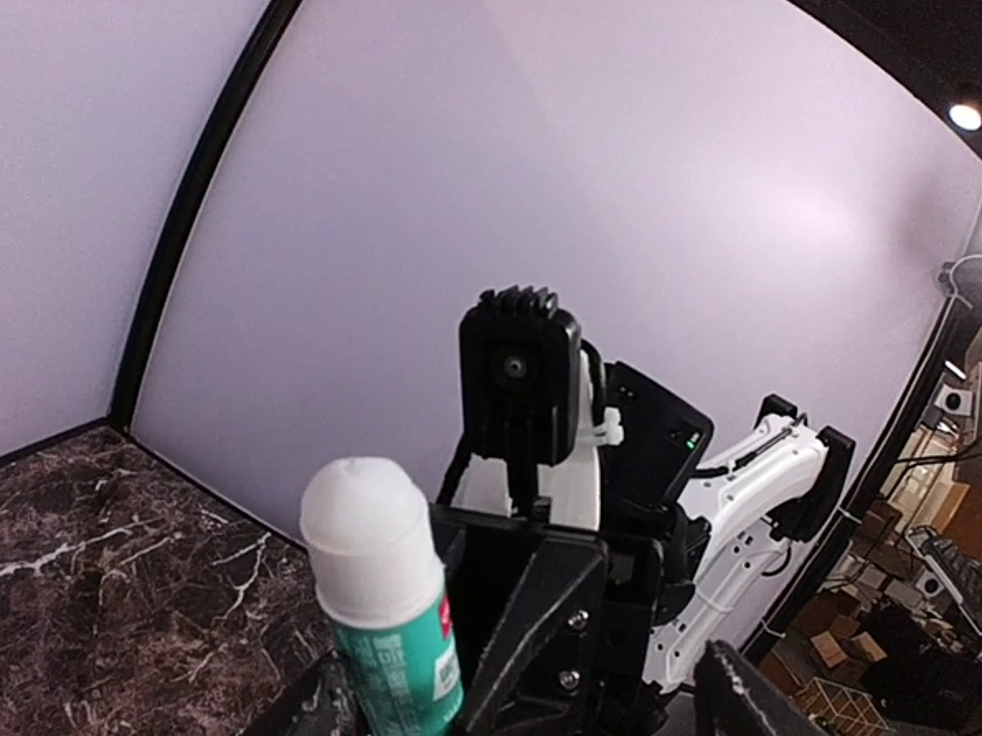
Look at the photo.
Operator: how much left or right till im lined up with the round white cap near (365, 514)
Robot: Left: 25mm
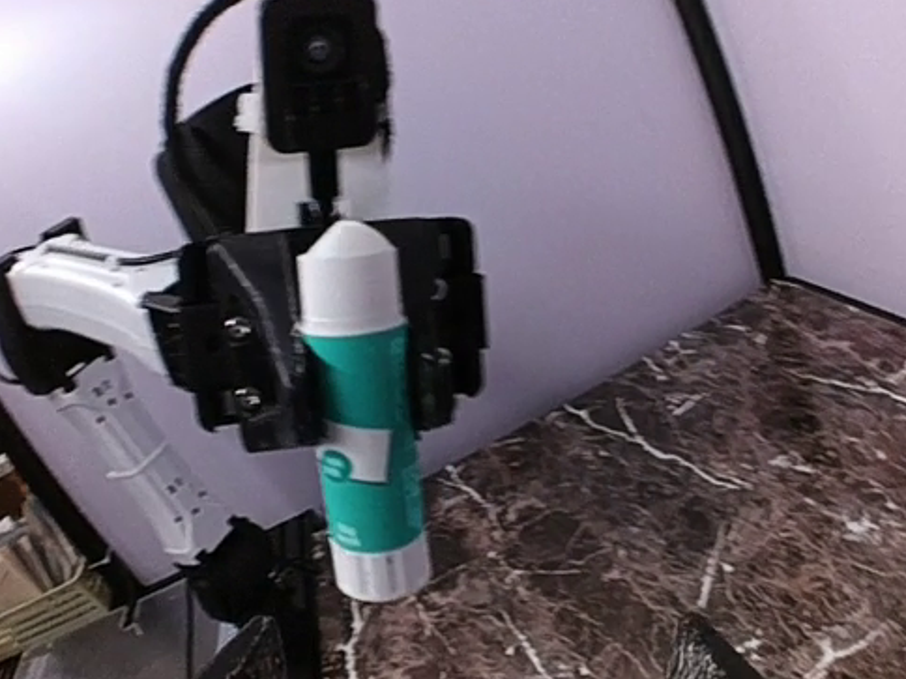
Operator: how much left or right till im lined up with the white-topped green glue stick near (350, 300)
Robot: Left: 25mm
